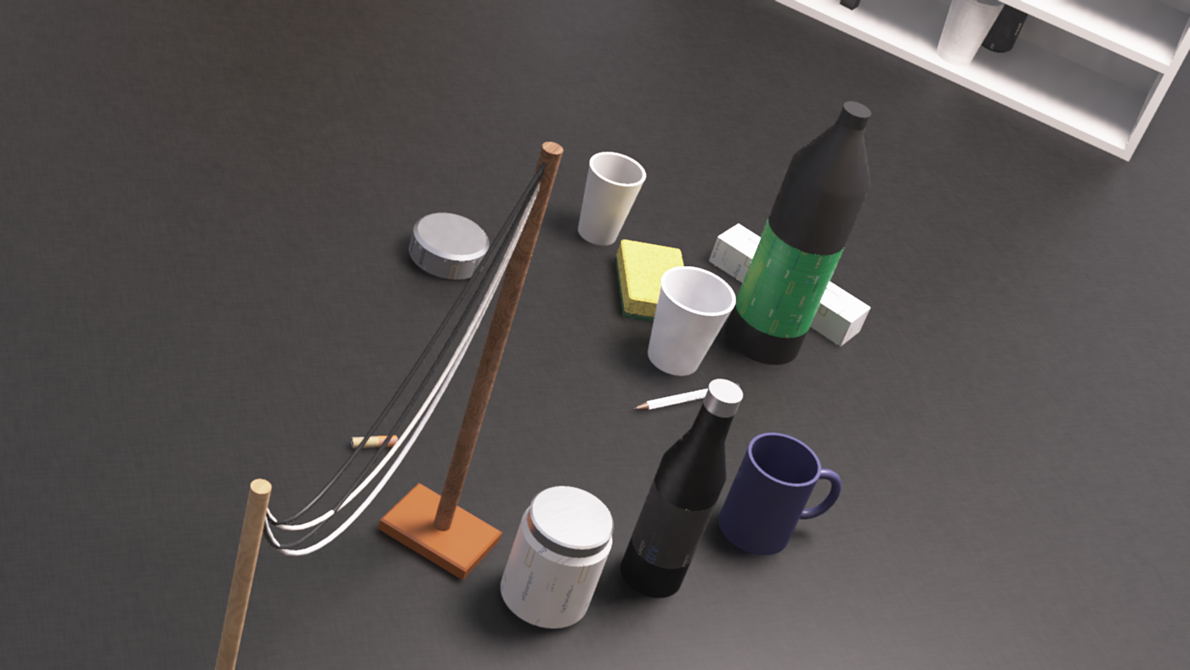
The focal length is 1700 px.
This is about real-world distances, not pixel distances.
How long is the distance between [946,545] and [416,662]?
0.596 meters

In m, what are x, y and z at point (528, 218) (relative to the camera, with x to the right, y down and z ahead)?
(-0.052, -0.092, 1.334)

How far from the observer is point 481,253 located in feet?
6.111

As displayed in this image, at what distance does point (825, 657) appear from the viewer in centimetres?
156.9

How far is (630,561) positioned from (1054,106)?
1.333 meters

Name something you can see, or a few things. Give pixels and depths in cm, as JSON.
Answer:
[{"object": "mug", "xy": [770, 502], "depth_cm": 161.1}, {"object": "bottle", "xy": [682, 498], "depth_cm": 149.4}]

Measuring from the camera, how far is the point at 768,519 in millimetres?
1623

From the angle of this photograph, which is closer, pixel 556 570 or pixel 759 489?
pixel 556 570

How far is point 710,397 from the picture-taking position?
145.1cm

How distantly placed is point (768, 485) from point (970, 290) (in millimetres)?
645

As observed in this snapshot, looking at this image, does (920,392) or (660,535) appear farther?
(920,392)

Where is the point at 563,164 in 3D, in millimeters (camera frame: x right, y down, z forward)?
(-40, -212, 2111)

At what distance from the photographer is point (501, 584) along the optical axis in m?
1.517

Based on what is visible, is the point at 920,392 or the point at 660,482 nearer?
the point at 660,482

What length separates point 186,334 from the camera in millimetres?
1682

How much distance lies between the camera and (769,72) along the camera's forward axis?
2450mm

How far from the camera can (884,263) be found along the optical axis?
213.0 cm

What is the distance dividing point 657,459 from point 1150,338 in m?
0.783
